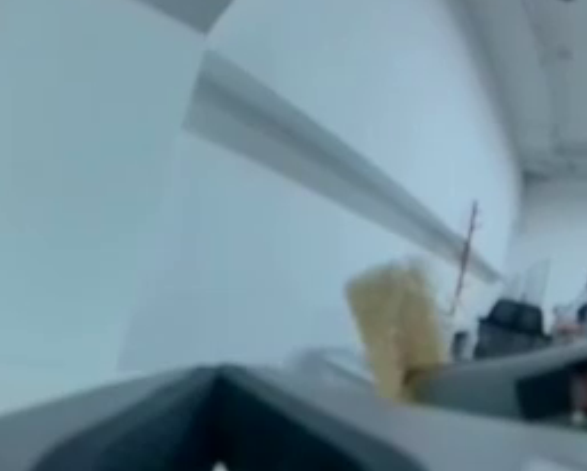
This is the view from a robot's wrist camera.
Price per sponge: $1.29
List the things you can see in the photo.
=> A yellowish sponge-like object, a dark gripper edge, a thin reddish upright rod, some dark items, and pale walls with a long grey ledge or strip.
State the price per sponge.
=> $1.29
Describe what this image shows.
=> A blurry, tilted view of a pale room shows a yellowish sponge-like object near a dark gripper, with a thin reddish rod and dark items behind it.
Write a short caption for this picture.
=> Blurry tilted view of a yellowish sponge-like object
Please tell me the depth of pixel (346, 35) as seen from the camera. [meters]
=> 1.043 metres.
